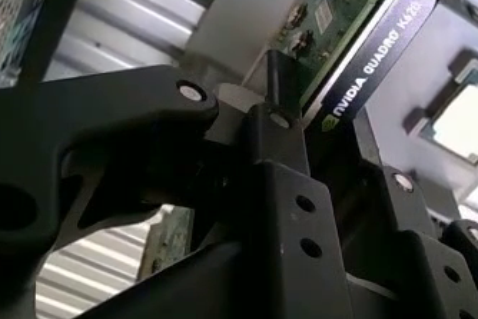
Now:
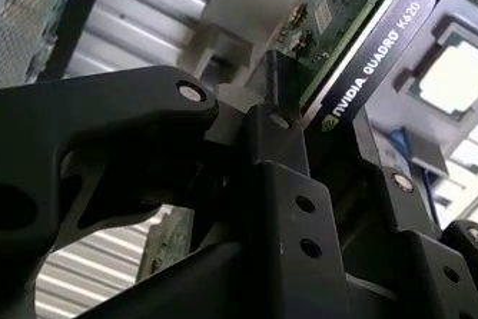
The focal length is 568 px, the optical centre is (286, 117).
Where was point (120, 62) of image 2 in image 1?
hidden
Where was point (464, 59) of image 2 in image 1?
out of view
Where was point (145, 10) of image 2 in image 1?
[123, 38]
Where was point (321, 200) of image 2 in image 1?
on the gripper
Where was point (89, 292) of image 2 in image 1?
out of view
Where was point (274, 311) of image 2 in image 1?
on the gripper
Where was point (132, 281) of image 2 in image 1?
out of view
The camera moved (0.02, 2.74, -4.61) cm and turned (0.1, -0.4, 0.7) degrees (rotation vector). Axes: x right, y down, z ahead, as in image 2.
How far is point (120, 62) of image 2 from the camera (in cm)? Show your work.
In image 1: hidden, so can't triangulate
Depth ≈ 40.8 cm
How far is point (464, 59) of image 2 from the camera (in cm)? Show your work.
In image 1: out of view, so can't triangulate
Depth ≈ 38.1 cm
